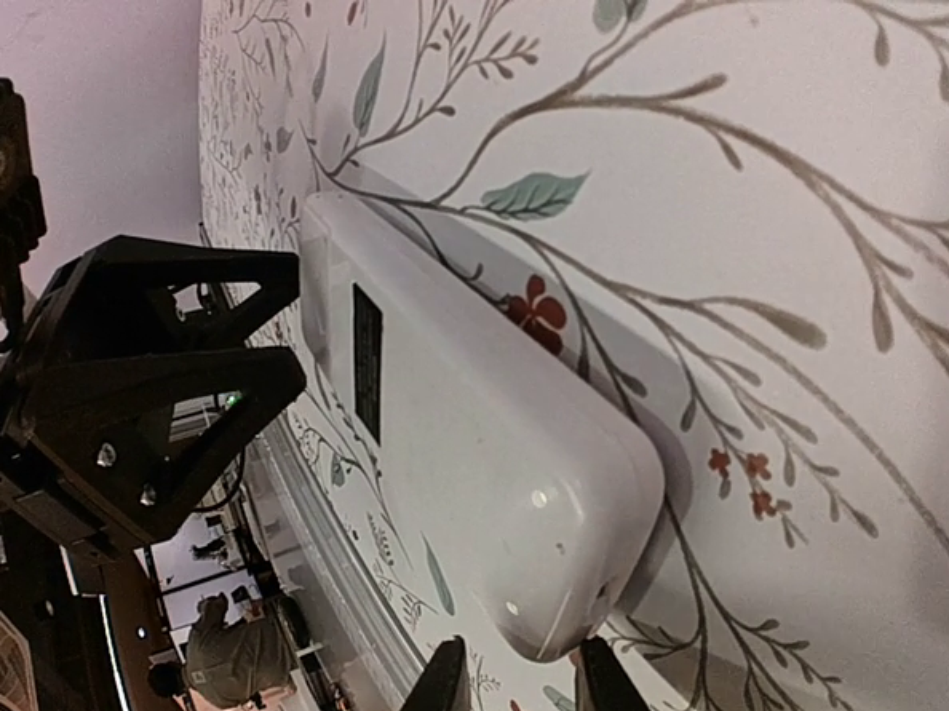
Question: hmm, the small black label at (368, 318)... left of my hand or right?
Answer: left

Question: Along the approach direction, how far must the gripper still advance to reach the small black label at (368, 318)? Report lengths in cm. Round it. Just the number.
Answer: 5

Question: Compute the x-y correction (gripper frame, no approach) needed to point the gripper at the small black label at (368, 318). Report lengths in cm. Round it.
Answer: left by 3; up by 5

